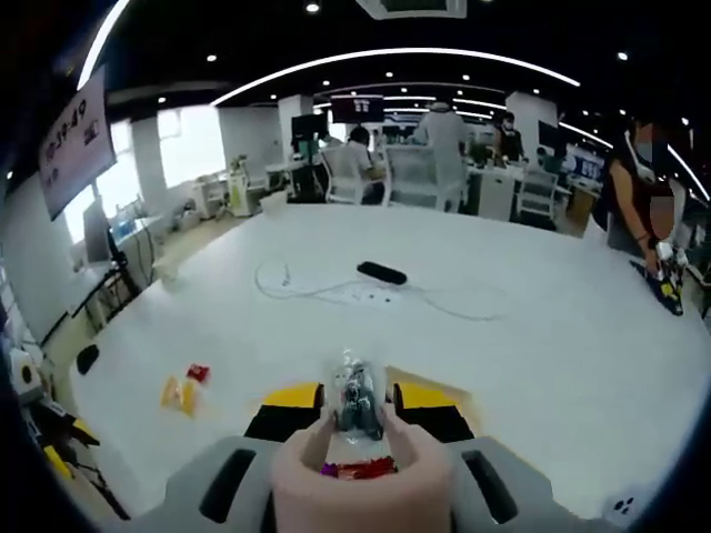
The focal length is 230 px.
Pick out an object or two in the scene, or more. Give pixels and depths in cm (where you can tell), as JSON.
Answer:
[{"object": "food packets", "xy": [179, 391], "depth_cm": 24.0}, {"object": "white cable", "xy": [431, 298]}]

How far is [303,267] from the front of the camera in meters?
0.568

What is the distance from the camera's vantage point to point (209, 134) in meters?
3.821

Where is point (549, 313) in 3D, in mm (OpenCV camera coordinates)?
(389, 79, 362)

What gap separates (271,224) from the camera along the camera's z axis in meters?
0.868

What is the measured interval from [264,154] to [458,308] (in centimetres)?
645.6

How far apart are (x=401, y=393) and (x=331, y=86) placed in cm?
658.3

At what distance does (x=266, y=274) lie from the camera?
0.551 metres

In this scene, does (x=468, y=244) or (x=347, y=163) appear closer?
(x=468, y=244)

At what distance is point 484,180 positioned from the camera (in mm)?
2165

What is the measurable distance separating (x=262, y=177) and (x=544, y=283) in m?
3.744

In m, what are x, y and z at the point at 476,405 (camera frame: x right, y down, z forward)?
(0.138, 0.155, 0.222)

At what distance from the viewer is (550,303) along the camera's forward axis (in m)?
0.385

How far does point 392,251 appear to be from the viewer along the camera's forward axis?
0.612 metres

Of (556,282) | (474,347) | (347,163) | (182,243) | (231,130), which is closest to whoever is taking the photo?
(474,347)

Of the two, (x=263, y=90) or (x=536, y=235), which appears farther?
(x=263, y=90)

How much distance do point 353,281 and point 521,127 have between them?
540.2cm

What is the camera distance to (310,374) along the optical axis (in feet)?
1.021
